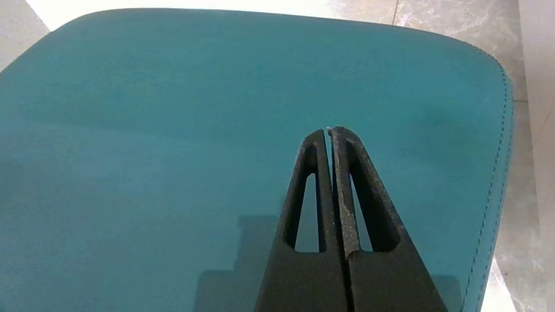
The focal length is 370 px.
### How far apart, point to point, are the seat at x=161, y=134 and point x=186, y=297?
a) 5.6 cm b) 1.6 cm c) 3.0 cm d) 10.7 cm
d)

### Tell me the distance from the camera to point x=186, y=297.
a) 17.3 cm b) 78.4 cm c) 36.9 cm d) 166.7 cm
a)

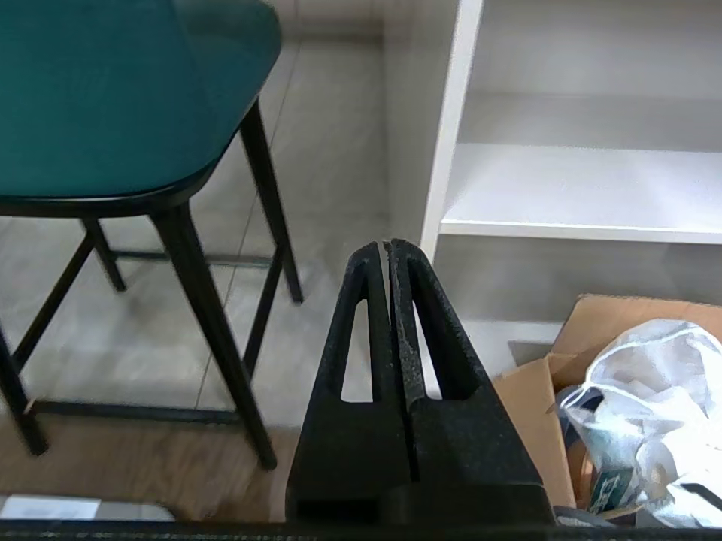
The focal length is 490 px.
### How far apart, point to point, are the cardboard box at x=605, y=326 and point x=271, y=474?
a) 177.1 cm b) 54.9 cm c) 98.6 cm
b)

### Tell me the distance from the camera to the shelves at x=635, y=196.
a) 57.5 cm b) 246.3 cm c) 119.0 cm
a)

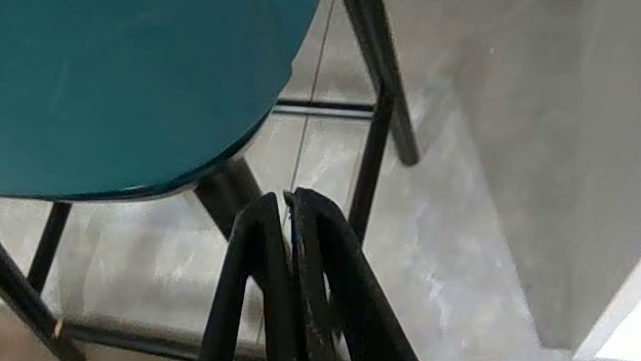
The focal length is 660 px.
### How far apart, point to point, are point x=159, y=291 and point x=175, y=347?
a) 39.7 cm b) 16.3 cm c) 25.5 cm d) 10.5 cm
b)

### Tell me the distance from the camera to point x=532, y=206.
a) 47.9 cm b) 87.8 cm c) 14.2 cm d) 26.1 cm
b)

